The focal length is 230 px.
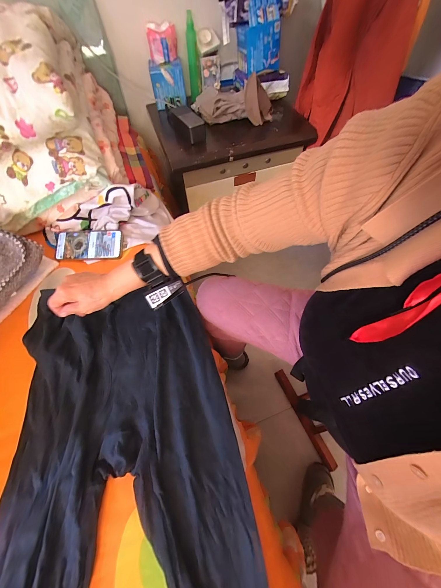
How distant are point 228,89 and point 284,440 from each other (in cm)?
133.9

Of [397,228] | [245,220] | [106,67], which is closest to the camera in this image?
[397,228]

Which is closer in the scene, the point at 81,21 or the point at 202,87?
the point at 81,21

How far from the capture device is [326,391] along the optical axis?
0.988 feet

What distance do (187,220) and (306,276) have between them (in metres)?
0.816

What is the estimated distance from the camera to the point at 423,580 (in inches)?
11.37

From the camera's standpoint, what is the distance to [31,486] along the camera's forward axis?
13.12 inches

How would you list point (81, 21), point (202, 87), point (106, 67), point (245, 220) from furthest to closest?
point (202, 87) > point (106, 67) > point (81, 21) > point (245, 220)

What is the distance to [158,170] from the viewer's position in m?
0.907

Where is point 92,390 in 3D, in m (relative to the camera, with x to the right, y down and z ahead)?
(-0.226, 0.171, 0.399)

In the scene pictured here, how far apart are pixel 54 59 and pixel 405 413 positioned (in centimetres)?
81.3

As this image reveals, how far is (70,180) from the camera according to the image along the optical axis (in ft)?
1.653

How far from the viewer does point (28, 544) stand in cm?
29.7

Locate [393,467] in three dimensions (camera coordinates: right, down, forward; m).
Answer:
(0.166, 0.167, 0.216)

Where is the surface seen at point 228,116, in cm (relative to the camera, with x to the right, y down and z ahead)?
(2.7, -61.3, 77.8)

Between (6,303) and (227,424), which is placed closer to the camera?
(227,424)

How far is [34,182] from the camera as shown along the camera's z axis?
1.678 feet

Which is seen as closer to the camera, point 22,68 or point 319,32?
point 22,68

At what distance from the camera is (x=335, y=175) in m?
0.202

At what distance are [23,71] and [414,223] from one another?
65.8cm

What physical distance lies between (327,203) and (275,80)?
93.1 cm

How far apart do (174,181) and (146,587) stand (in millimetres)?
1078

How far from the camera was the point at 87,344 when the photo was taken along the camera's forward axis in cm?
43.2
